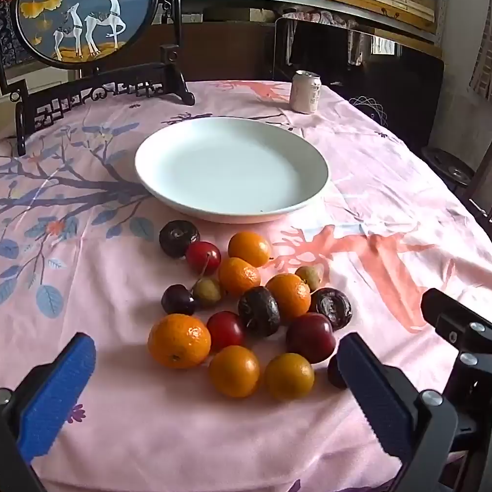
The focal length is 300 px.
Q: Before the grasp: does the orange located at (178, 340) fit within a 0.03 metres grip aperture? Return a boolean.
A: false
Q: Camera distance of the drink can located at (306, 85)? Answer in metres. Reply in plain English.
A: The camera sees the drink can located at (306, 85) at a depth of 0.547 metres.
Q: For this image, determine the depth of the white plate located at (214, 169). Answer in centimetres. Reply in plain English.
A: The range from the camera to the white plate located at (214, 169) is 40.1 centimetres.
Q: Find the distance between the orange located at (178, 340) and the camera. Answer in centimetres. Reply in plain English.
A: The depth of the orange located at (178, 340) is 19.6 centimetres.
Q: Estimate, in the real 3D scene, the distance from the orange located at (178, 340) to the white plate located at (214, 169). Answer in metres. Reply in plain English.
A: The distance of the orange located at (178, 340) from the white plate located at (214, 169) is about 0.268 metres.
